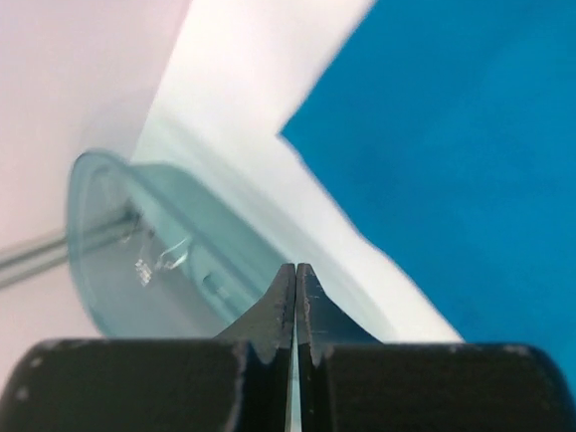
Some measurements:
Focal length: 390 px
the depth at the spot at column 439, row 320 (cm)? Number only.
26.0
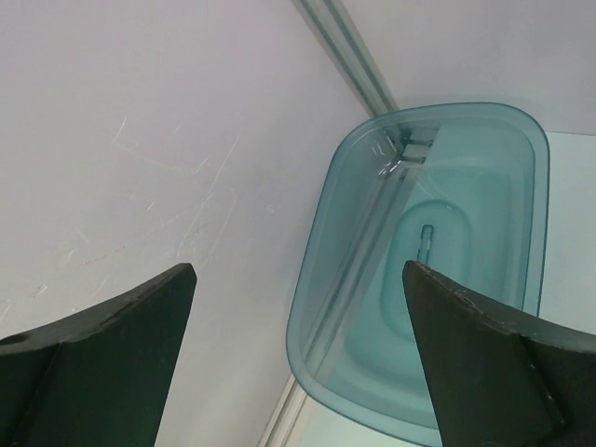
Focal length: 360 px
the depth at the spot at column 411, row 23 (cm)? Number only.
37.8
